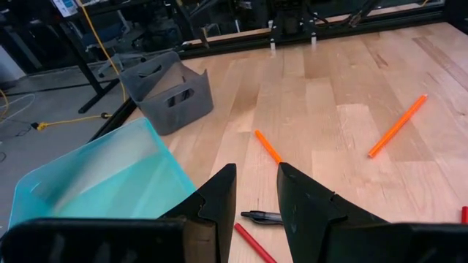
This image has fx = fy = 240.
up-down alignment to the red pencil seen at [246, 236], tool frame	Down: 137 mm.
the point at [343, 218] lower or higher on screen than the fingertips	Lower.
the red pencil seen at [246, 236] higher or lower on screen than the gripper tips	Lower.
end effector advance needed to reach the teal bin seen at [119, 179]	234 mm.
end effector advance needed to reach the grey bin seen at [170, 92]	308 mm.
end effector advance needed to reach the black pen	122 mm.
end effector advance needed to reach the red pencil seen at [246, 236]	107 mm.
